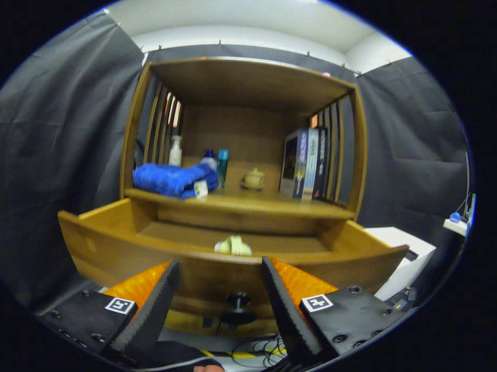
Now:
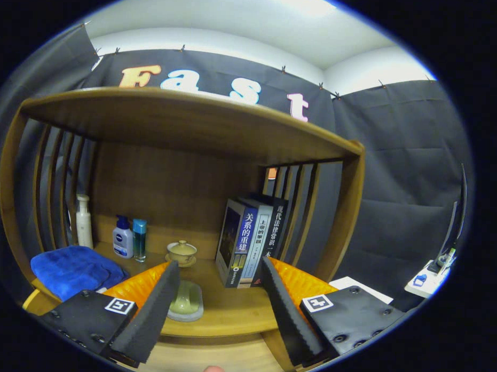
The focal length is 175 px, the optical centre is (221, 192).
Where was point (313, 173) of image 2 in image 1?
[337, 109]
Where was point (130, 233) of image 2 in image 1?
[215, 161]
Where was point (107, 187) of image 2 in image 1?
[191, 135]
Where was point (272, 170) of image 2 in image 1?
[314, 118]
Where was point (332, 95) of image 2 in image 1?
[355, 73]
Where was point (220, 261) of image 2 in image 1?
[284, 185]
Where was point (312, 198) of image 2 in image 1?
[339, 121]
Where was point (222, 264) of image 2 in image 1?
[286, 184]
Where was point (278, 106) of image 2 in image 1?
hidden
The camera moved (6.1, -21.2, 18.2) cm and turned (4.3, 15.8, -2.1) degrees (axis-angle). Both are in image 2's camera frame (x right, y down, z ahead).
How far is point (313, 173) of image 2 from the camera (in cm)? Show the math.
Same point in image 1: (337, 109)
Lens distortion: too large to triangulate
Estimated depth ≈ 31.4 cm
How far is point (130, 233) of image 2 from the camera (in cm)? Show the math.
Same point in image 1: (215, 161)
Lens distortion: too large to triangulate
Estimated depth ≈ 42.5 cm
